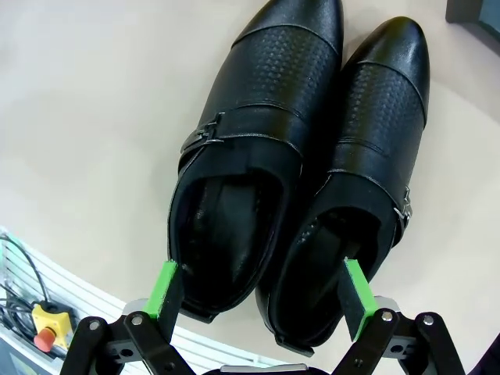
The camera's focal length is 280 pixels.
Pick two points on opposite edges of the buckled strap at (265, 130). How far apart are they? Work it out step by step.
Real span ~ 6.9 cm
Opposite edges: (196, 129), (309, 131)
Span in pixels = sqrt((309 - 196)**2 + (131 - 129)**2) = 113 px
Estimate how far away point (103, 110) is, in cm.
24.2
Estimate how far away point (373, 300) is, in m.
0.10
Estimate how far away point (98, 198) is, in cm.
25.9
